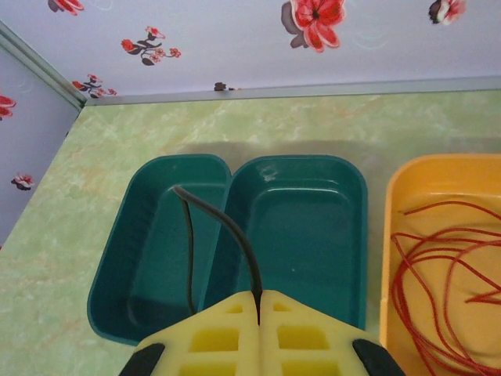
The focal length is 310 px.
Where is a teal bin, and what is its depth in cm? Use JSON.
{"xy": [138, 290], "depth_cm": 42.9}
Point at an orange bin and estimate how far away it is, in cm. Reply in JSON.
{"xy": [430, 179], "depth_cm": 33.6}
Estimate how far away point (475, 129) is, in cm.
37.8
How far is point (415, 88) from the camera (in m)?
0.44
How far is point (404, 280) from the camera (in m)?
0.33
